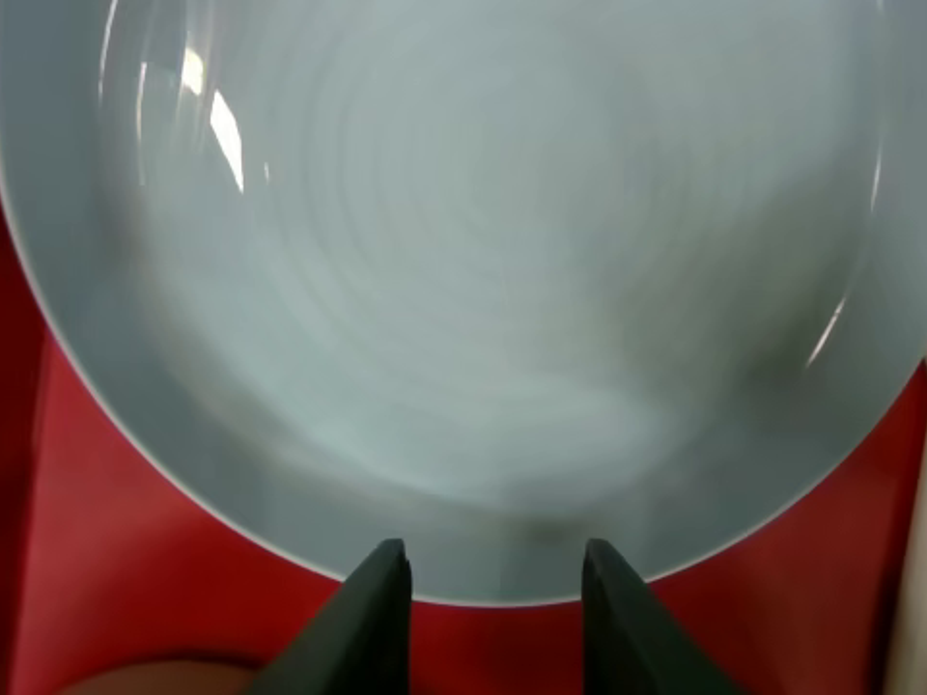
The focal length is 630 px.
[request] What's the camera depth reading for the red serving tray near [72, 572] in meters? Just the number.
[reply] 0.147
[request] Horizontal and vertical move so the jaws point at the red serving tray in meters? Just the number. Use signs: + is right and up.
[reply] [-0.101, -0.040]
